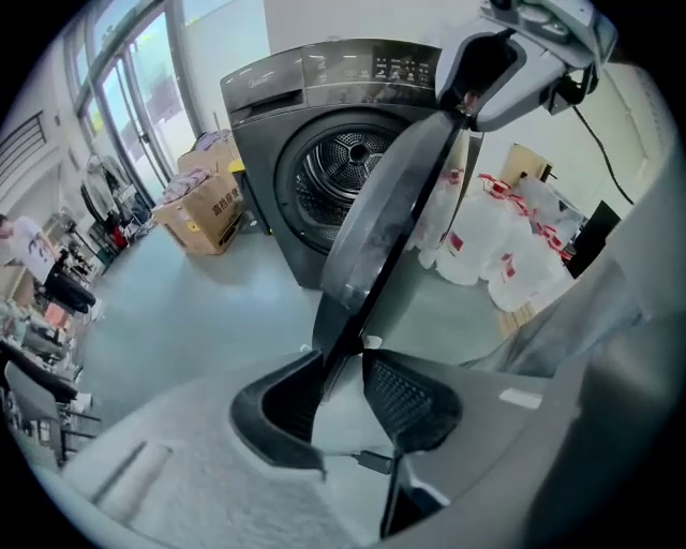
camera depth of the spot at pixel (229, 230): 107 cm
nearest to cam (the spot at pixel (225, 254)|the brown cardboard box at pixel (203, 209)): the brown cardboard box at pixel (203, 209)
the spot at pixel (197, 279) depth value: 89 cm
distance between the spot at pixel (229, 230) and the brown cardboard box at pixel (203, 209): 27 cm
